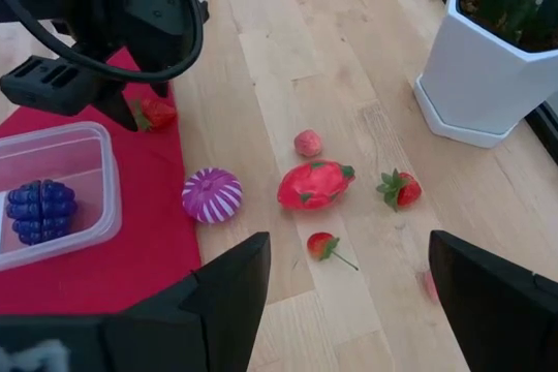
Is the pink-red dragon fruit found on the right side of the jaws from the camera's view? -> no
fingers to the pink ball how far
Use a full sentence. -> The straight-line distance between the gripper tips and the pink ball is 25.5cm.
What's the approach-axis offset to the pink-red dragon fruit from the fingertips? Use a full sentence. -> The fingertips would come level with the pink-red dragon fruit after a forward move of 19.6cm.
